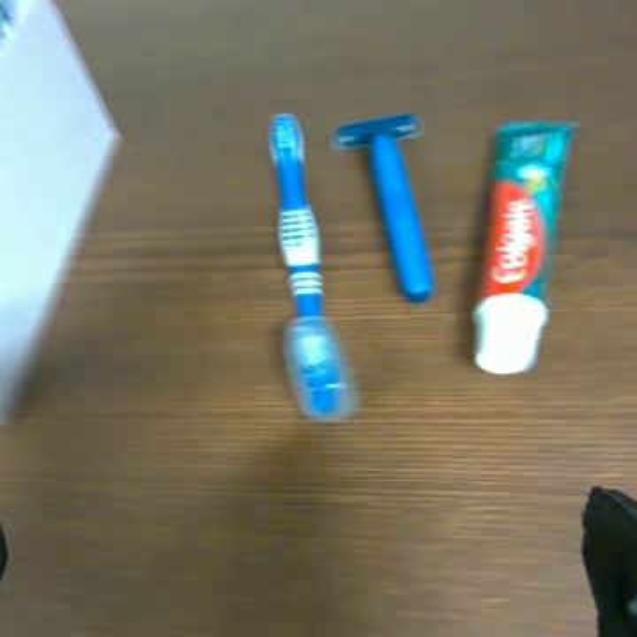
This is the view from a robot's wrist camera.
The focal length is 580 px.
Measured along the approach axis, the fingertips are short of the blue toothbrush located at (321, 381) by 4.2 inches.
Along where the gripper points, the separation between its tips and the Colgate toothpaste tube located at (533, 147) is 7.9 inches.
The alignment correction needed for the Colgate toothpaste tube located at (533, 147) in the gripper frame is 4.6 inches right and 1.3 inches up.
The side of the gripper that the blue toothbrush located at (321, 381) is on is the right.
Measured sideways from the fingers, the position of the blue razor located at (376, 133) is 1.9 inches right.
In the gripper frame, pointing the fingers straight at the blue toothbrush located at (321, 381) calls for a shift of 0.6 inches right and 1.4 inches down.
